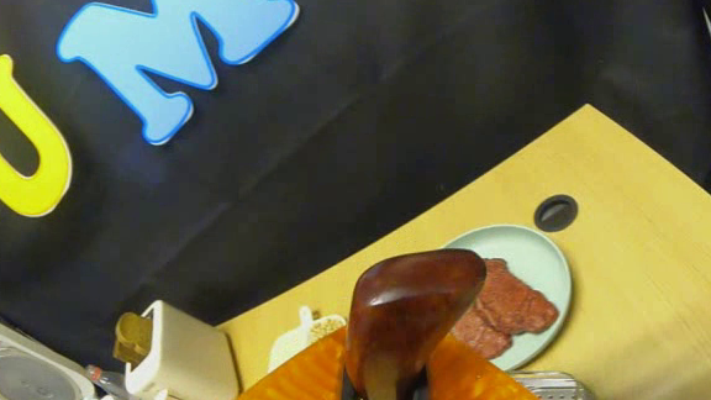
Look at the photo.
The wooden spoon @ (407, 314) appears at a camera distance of 3.2 in.
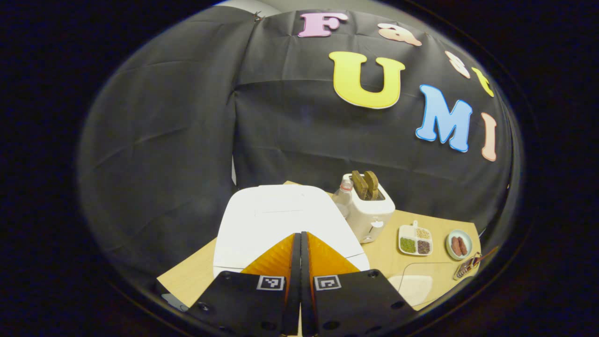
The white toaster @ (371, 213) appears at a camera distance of 14.5 in.
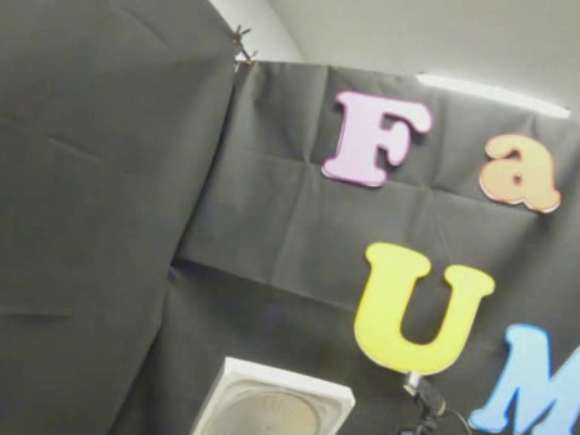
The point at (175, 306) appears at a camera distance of 47.5 in.
